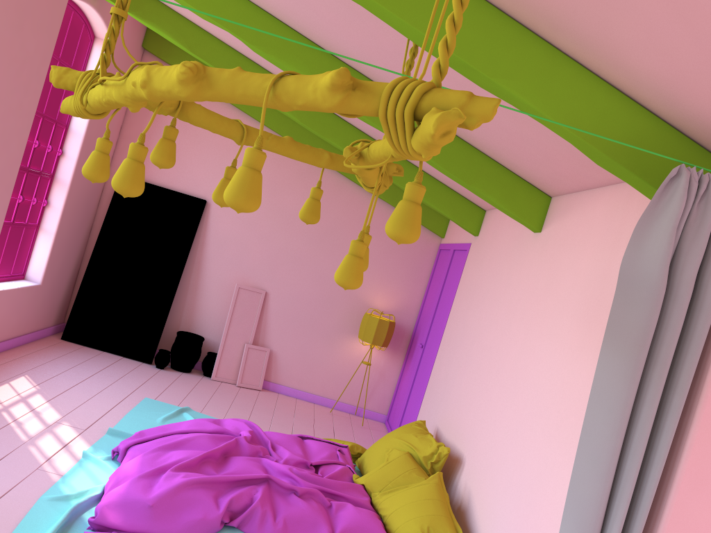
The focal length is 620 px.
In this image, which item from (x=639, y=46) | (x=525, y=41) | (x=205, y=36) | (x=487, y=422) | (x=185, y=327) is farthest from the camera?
(x=185, y=327)

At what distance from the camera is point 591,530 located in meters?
2.48

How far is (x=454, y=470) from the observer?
5.02 meters

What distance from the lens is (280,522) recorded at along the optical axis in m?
3.88

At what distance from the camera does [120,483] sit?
4117 millimetres

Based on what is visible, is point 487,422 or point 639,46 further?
point 487,422

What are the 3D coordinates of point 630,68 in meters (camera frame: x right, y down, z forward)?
(1.10, -0.82, 2.46)

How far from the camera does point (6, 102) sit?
5.26m

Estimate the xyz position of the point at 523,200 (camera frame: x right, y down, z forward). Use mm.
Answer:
(1281, -558, 4683)

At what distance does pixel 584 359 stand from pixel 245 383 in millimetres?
5458

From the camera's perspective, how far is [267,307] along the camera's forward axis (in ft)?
27.2

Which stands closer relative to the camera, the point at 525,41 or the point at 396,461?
the point at 525,41

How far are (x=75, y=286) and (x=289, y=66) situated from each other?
5086 mm

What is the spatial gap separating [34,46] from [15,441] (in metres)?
3.37

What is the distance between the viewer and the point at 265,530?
151 inches

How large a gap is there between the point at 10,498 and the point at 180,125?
543 centimetres

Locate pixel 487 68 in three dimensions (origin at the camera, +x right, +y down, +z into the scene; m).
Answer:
(0.56, -0.87, 2.61)

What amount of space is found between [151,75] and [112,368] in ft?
19.7

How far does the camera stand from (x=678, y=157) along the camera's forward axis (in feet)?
8.80

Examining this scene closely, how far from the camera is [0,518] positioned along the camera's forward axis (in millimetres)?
3579

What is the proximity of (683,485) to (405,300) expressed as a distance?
6.04 m

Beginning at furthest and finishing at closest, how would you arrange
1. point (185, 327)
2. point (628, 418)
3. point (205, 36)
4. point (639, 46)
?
point (185, 327) > point (205, 36) > point (628, 418) > point (639, 46)
